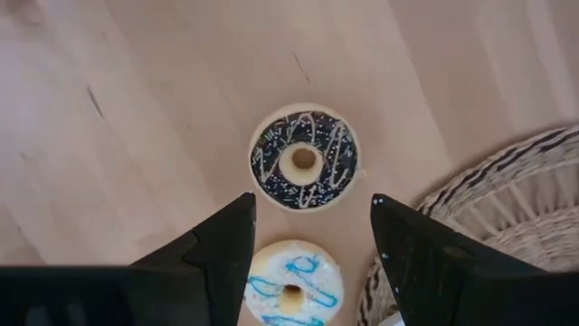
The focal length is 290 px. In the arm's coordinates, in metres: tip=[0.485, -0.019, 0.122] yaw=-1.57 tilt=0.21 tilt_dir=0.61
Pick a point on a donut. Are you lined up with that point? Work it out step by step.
Donut: pixel (305, 160)
Going straight down, the gripper lands at: (322, 161)
Gap right in the image ≈ -0.012 m
Gap up in the image ≈ -0.001 m
Image right, in the arm's axes = (cos(yaw), sin(yaw)) = (cos(-1.57), sin(-1.57)) = (0.001, -1.000)
Image up, in the arm's axes = (-sin(yaw), cos(yaw)) = (1.000, 0.001)
Move = gap right · image right + gap up · image up = -0.012 · (0.001, -1.000) + (-0.001) · (1.000, 0.001) = (-0.001, 0.012) m
Target = tip + move = (0.485, -0.019) + (-0.001, 0.012) = (0.484, -0.007) m
Length of the move = √((-0.001)² + 0.012²) = 0.012 m
Lined up (within 0.02 m)? 0.012 < 0.02, so yes
